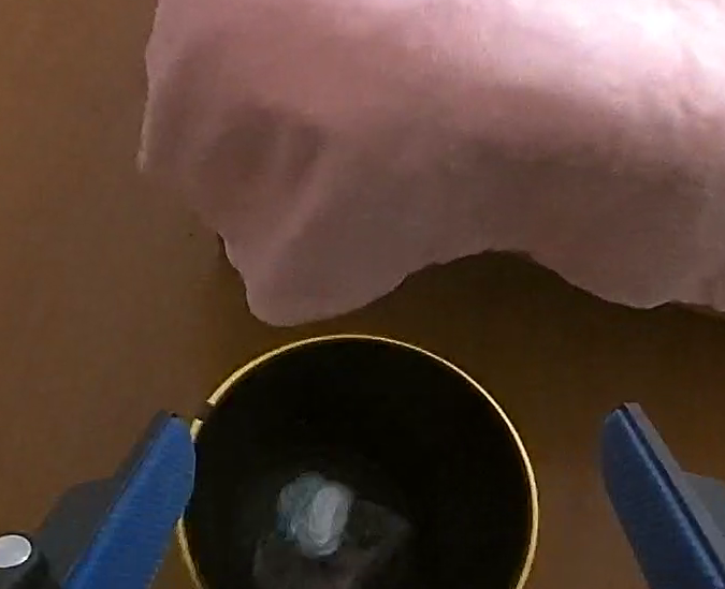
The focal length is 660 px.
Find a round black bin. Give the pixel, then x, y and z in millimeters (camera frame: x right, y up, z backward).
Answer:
(496, 464), at (99, -128, -476)

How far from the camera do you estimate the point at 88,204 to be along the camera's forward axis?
28.80 inches

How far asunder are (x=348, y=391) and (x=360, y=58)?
28.3cm

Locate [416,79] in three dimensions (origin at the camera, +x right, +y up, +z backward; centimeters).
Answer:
(2.8, 11.5, -34.1)

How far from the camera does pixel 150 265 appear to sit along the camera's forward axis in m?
0.712

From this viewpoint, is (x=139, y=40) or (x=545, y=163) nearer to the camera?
(x=545, y=163)

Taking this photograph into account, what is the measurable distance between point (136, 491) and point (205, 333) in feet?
1.997

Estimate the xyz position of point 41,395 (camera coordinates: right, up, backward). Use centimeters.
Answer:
(-33.7, -11.0, -63.2)

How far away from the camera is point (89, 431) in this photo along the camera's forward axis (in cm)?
62.6

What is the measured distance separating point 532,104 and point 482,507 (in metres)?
0.319

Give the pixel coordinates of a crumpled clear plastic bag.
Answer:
[314,587]

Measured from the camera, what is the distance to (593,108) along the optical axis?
34.2 cm

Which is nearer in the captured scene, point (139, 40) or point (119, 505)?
point (119, 505)

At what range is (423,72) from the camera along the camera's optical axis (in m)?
0.340

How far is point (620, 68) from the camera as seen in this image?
13.82 inches

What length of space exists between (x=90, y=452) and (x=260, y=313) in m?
0.282

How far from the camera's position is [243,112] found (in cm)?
37.2

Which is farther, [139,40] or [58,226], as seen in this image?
[139,40]

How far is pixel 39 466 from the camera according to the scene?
60.1cm
